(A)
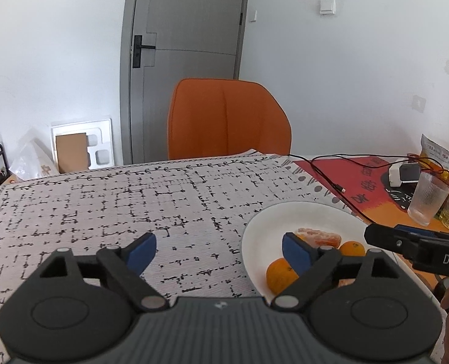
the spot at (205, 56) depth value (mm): 1478
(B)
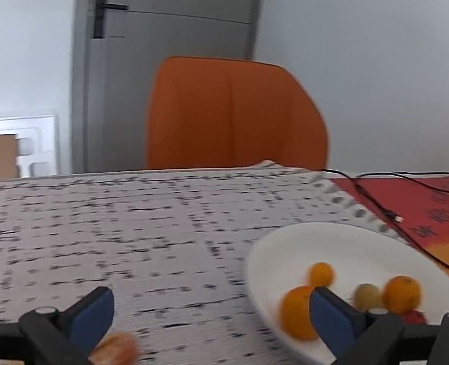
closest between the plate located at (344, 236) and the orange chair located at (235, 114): plate
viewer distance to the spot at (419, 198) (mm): 605
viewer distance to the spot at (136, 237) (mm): 364
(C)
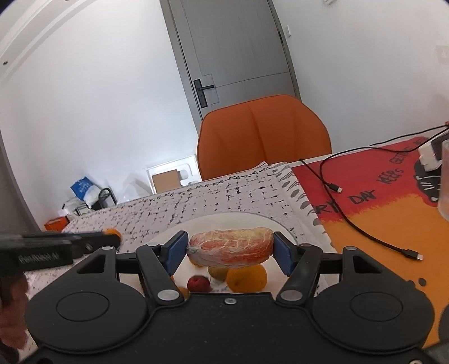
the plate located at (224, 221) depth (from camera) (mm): 273
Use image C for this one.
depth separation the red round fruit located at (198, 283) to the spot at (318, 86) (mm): 976
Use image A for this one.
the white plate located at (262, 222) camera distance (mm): 278
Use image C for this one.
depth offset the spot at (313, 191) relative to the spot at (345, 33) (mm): -293
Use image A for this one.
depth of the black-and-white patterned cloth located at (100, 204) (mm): 317
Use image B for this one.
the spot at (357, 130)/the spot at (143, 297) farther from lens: spot at (357, 130)
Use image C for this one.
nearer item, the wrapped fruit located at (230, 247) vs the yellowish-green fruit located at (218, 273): wrapped fruit
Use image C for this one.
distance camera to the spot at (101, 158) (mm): 1729
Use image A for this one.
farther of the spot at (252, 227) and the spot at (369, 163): spot at (369, 163)
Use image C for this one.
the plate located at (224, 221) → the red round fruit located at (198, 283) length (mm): 96
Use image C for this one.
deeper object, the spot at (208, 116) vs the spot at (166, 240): spot at (208, 116)
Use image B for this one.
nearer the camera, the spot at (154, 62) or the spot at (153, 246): spot at (153, 246)
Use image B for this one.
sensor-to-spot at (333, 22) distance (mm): 1230
